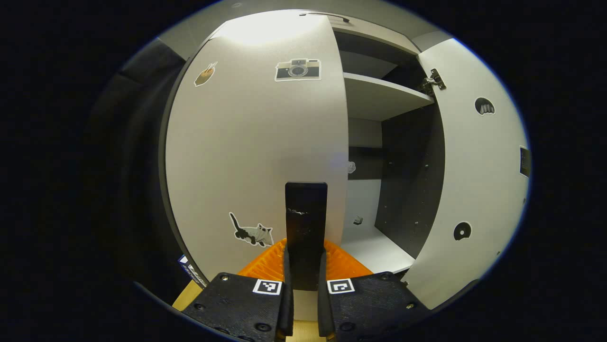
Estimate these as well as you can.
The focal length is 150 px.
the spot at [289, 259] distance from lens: 0.098 m.
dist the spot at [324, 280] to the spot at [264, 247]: 0.105 m.
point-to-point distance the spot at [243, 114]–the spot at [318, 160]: 0.091 m.
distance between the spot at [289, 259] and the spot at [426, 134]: 0.384 m.
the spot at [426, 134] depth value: 0.260 m.
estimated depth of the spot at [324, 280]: 0.067 m.
